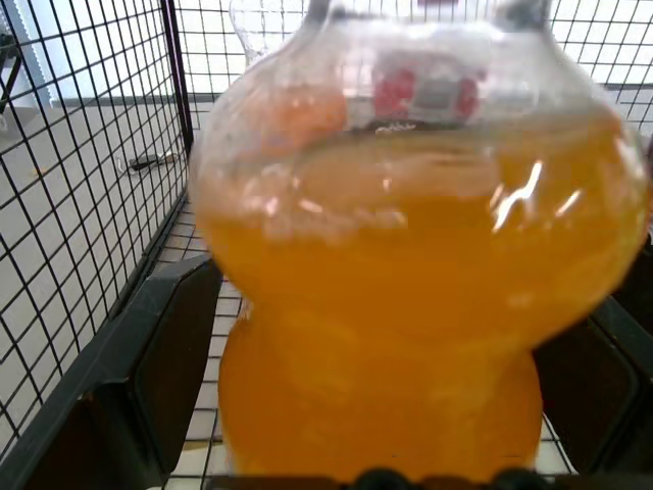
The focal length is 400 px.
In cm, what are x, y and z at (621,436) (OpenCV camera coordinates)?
(4.7, 3.1, 6.4)

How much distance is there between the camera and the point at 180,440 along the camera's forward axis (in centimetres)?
7.6

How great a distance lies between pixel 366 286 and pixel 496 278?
20 mm

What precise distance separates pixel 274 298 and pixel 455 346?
3.1 centimetres

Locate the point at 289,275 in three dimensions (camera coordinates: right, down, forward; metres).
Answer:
(-0.006, 0.005, 0.066)

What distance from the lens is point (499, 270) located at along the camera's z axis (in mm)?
61

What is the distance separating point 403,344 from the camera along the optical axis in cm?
6.6

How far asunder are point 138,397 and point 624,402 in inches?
2.97

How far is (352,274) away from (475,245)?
0.019m

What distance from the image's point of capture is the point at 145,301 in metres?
0.071

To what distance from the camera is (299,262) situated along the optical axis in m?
0.065

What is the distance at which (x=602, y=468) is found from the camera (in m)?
0.066

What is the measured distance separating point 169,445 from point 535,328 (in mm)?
67

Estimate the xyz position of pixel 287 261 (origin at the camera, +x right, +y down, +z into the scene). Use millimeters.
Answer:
(-6, 3, 66)

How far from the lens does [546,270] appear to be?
6.2 centimetres

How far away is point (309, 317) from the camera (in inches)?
2.67

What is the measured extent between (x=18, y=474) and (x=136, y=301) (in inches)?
1.14

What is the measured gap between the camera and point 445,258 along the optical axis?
0.062 meters
